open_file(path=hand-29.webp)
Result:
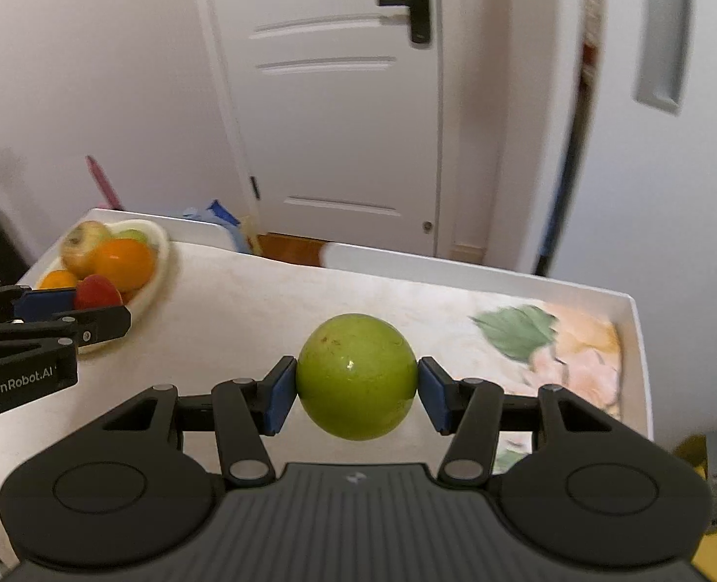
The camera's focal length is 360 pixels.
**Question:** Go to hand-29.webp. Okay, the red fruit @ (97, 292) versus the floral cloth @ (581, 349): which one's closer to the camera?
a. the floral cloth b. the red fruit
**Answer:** b

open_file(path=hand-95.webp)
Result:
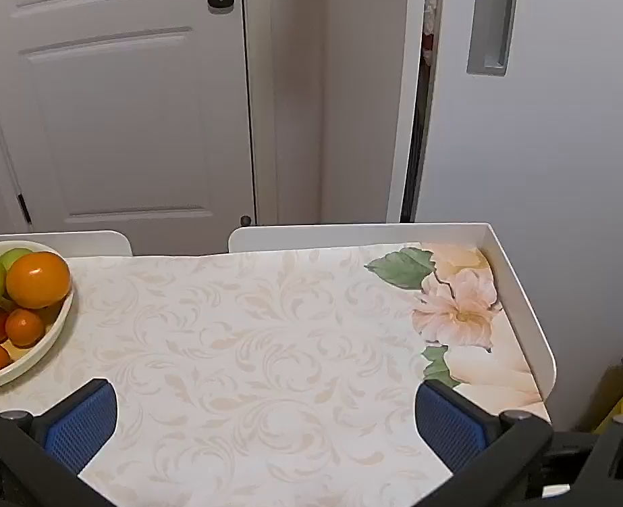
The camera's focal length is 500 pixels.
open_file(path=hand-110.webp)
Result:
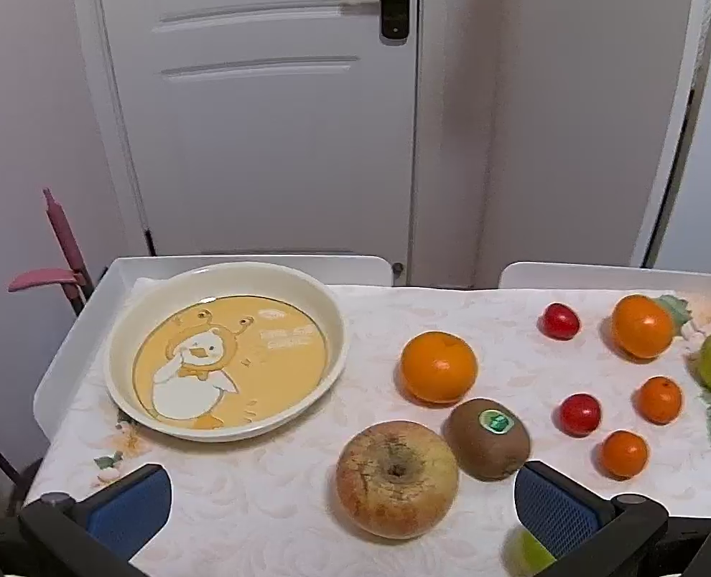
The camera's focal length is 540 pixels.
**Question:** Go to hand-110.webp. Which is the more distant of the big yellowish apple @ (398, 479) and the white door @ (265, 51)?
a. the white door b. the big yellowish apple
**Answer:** a

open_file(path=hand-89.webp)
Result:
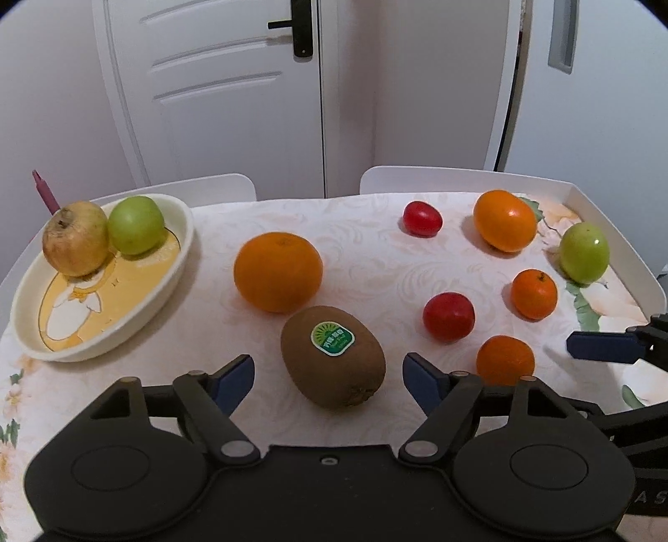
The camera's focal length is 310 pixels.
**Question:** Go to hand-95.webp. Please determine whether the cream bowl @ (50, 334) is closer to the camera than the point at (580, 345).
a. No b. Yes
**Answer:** b

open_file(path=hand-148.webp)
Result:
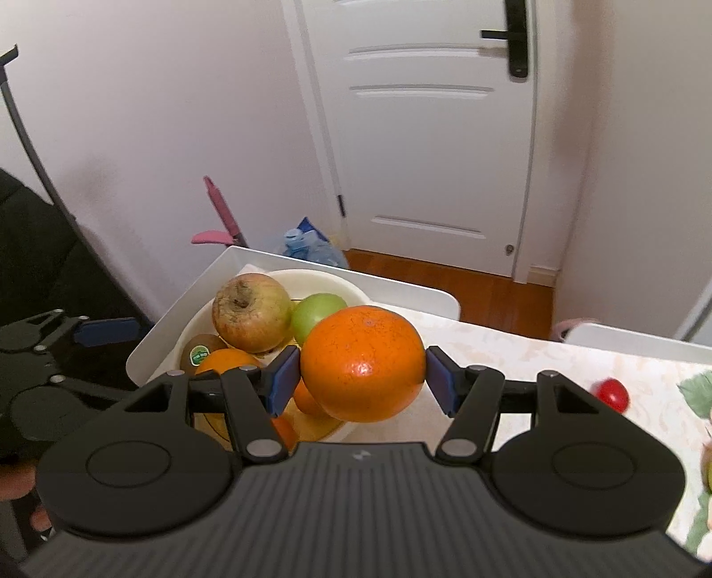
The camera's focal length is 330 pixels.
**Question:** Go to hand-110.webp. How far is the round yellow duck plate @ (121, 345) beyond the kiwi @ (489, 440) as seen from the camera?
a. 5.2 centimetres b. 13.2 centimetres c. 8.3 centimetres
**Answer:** c

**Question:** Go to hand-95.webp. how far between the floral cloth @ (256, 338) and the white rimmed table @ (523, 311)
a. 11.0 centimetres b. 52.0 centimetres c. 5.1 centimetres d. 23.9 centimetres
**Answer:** d

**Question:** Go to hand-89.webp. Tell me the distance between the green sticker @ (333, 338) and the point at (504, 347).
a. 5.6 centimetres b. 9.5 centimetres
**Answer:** b

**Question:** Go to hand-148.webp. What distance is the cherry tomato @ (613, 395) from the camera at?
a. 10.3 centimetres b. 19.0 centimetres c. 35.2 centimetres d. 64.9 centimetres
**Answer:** b

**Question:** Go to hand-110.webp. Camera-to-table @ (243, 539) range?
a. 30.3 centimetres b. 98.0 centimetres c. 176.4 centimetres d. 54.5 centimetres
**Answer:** a

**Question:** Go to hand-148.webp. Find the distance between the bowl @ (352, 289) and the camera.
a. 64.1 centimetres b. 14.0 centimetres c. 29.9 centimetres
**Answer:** c

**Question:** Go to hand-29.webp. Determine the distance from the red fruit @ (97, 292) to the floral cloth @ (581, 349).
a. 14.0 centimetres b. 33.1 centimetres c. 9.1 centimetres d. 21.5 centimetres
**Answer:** b

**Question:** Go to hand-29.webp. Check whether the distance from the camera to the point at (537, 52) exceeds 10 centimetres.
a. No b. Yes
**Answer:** b

